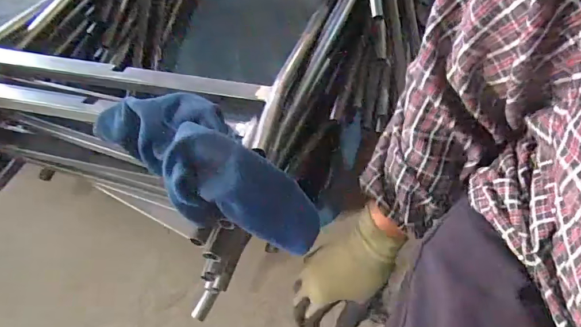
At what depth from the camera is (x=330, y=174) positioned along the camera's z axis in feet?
2.193

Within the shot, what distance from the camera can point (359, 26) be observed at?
0.673 metres

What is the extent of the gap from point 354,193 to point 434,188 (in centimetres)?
26.1

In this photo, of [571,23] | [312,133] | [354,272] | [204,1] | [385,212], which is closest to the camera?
[571,23]

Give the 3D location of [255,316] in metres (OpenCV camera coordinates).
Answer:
(-0.063, 0.274, 0.755)

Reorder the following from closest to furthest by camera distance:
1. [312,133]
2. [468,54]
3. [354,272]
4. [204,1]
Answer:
[468,54] → [354,272] → [312,133] → [204,1]

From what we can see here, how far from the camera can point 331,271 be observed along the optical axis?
50.9 centimetres

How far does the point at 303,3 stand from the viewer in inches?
39.92

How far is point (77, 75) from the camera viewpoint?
516 millimetres

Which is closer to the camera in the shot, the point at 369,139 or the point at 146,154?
the point at 146,154

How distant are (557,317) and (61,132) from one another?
586 mm

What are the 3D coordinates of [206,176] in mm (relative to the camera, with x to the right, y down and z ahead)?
(-75, 12, 374)

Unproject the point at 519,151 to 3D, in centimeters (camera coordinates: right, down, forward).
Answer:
(18.6, -1.0, 34.3)

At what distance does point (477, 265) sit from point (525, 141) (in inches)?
4.28

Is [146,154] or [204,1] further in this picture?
[204,1]

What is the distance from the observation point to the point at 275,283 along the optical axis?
0.763 m

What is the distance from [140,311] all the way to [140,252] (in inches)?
4.21

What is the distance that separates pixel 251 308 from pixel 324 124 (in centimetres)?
35.7

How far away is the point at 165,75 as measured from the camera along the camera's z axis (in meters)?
0.513

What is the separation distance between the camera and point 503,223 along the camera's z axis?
0.321 meters

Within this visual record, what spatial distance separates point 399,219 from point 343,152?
256 millimetres

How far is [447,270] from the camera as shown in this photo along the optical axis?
325mm

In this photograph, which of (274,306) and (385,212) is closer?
(385,212)
